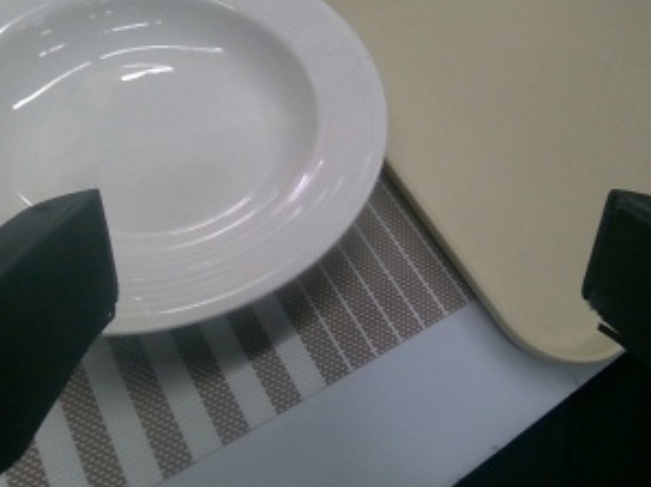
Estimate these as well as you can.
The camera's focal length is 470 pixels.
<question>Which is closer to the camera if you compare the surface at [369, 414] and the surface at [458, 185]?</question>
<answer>surface at [369, 414]</answer>
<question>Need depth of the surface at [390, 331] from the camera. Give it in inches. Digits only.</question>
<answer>8</answer>
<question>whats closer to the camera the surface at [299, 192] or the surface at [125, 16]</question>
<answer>surface at [299, 192]</answer>
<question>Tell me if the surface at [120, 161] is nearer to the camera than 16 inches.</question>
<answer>yes</answer>
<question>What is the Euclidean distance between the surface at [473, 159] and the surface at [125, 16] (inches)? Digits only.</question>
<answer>8</answer>
